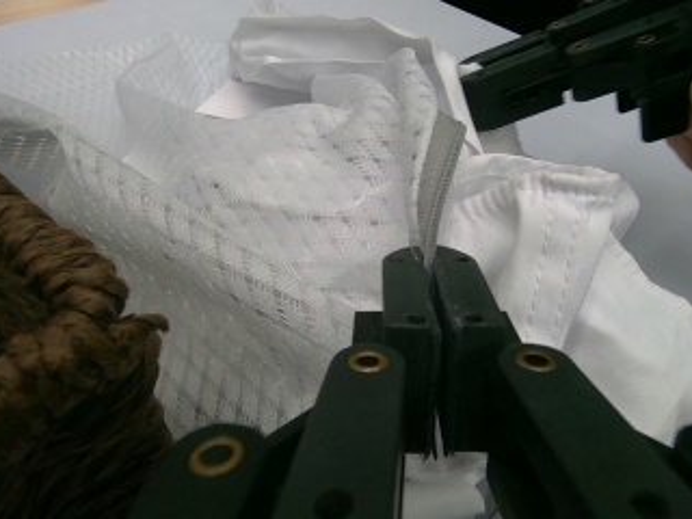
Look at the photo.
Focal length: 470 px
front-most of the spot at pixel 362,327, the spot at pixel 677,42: The spot at pixel 362,327
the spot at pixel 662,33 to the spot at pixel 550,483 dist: 168 mm
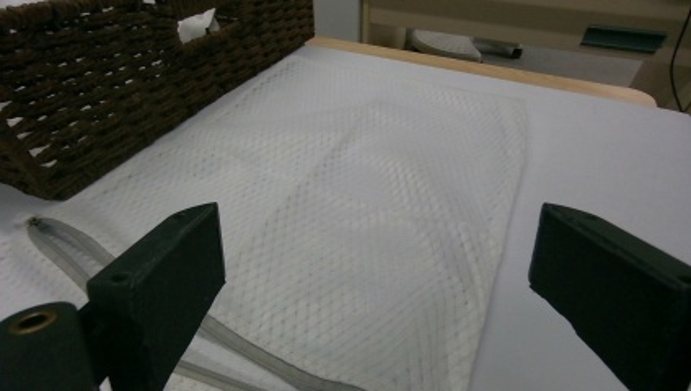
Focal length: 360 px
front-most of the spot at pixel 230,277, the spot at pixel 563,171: The spot at pixel 230,277
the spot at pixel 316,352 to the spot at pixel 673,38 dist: 1449 mm
